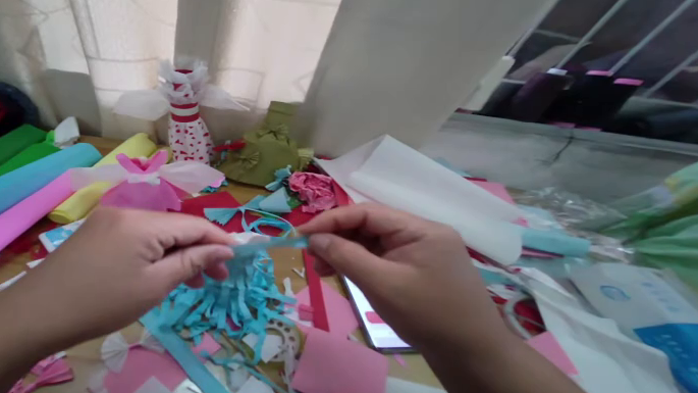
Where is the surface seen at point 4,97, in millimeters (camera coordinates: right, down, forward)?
(-534, -210, 346)

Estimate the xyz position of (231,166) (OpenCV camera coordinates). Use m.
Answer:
(-0.187, -0.063, 0.495)

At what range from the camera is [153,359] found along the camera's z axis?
0.850ft

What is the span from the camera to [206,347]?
28.6cm

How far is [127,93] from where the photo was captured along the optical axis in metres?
0.399

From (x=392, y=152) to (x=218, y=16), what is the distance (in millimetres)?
388

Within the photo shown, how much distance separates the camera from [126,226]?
123mm

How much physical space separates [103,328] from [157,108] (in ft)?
1.510

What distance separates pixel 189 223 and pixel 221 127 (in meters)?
0.464

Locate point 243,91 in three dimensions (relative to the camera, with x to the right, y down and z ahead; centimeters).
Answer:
(-16.3, -22.6, 48.1)

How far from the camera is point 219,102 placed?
0.443 metres

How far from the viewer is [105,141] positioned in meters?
0.494

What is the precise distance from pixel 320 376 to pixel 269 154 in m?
0.361

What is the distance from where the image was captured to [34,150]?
0.370 metres

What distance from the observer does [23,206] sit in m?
0.276

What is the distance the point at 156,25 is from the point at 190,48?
9.2 cm

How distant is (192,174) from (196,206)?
96 mm

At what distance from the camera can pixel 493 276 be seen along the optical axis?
53.1cm
